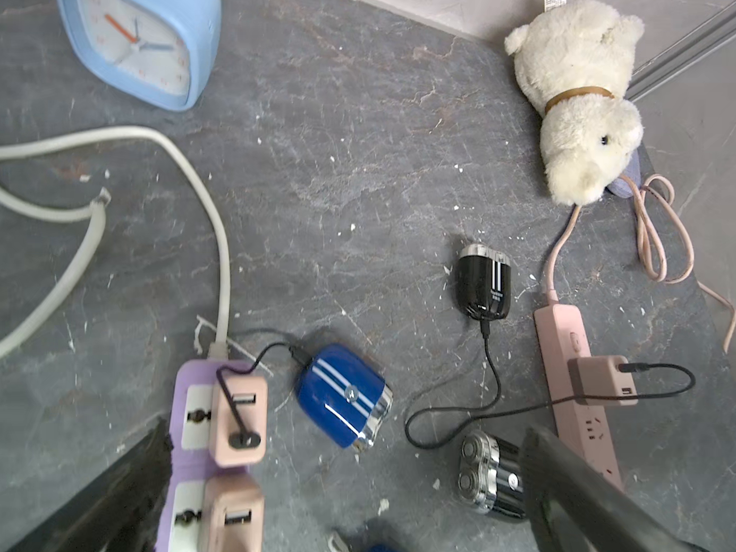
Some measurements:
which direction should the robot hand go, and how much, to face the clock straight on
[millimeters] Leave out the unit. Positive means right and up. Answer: [-143, 108]
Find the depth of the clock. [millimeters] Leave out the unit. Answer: 246
